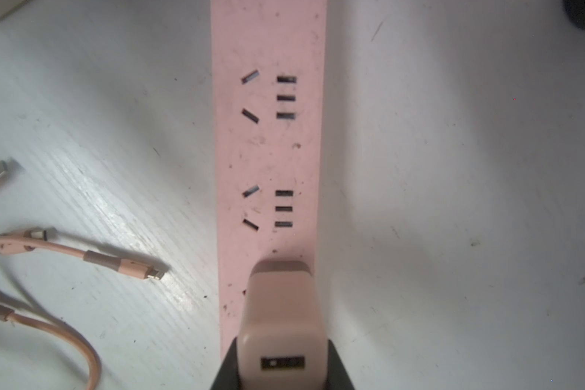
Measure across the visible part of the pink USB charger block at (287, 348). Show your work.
Real size ≈ 2.3 cm
Edges: (236, 348), (327, 348)
Size in the image = 327 - 236 = 91 px
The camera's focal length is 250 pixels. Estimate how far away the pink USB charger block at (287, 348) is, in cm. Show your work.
Distance from the camera = focal length · real size / size in the image = 250 · 2.3 / 91 = 6.3 cm
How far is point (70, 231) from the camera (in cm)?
11.8
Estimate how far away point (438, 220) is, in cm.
12.1
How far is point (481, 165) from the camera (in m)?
0.116
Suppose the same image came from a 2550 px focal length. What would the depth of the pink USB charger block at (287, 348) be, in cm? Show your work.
Distance from the camera = focal length · real size / size in the image = 2550 · 2.3 / 91 = 64.5 cm
